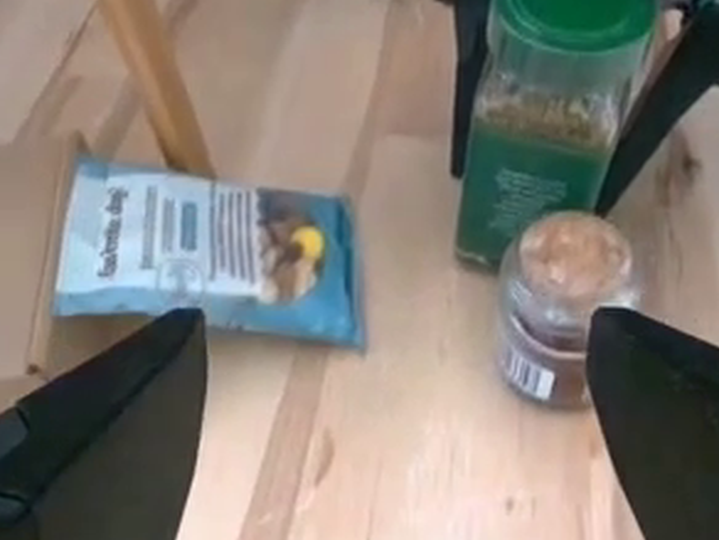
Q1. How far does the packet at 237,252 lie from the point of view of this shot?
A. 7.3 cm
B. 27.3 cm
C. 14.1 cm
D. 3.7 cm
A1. B

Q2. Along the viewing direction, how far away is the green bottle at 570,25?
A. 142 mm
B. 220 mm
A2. B

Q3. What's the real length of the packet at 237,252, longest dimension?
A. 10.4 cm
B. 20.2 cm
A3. A

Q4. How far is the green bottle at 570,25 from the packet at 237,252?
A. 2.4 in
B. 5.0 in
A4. B

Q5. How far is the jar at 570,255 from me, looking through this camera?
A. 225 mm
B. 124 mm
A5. A

